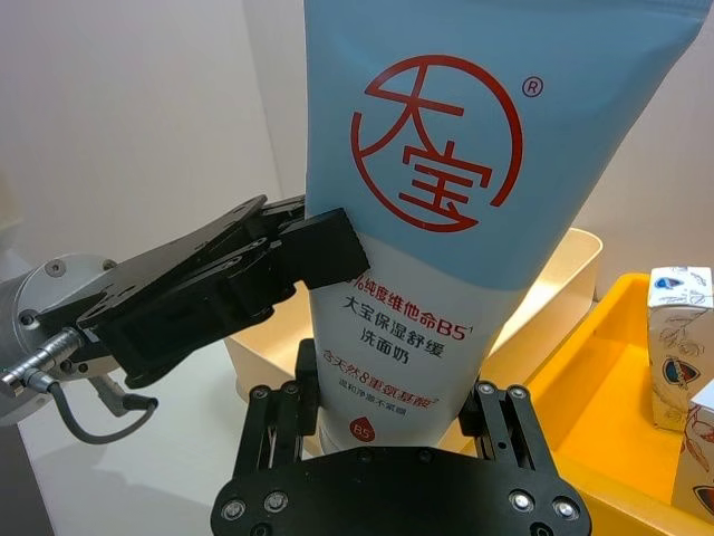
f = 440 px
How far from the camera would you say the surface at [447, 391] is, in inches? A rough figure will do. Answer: About 5in from the camera.
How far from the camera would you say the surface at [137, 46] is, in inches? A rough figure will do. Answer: About 25in from the camera.
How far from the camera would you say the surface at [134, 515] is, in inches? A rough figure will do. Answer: About 12in from the camera.
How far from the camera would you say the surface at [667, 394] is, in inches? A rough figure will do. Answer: About 11in from the camera.
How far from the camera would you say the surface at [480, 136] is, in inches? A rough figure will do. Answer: About 4in from the camera.
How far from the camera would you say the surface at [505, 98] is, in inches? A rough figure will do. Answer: About 3in from the camera.
